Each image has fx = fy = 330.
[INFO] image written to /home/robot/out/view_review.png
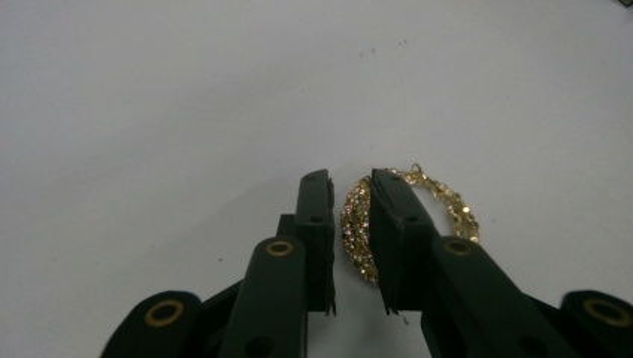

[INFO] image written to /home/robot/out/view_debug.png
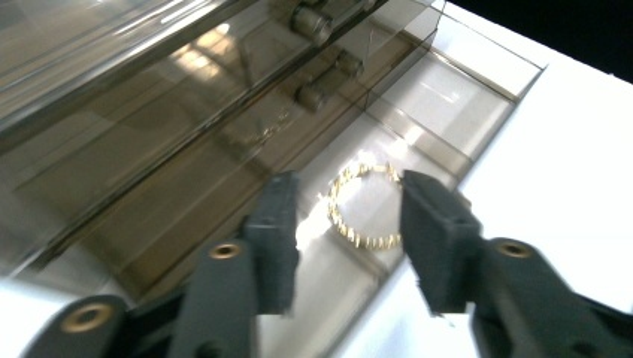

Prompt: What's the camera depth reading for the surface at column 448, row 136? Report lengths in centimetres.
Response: roughly 18.5 centimetres

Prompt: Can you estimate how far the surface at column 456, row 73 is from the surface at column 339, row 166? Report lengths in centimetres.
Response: roughly 10.6 centimetres

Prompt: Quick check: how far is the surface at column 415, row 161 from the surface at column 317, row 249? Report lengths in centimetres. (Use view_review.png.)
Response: roughly 7.3 centimetres

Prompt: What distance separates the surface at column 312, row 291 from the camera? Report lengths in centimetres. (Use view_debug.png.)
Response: roughly 14.2 centimetres

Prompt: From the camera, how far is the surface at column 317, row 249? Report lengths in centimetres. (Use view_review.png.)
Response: roughly 7.4 centimetres

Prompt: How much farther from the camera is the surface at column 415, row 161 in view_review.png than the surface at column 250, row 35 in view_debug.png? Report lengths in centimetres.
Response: 3.8 centimetres

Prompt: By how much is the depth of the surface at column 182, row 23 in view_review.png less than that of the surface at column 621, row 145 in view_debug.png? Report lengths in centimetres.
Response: 2.5 centimetres

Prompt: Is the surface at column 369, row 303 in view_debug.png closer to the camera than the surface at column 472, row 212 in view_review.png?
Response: no

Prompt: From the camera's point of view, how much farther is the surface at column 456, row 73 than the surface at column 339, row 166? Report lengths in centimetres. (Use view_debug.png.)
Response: roughly 3.7 centimetres

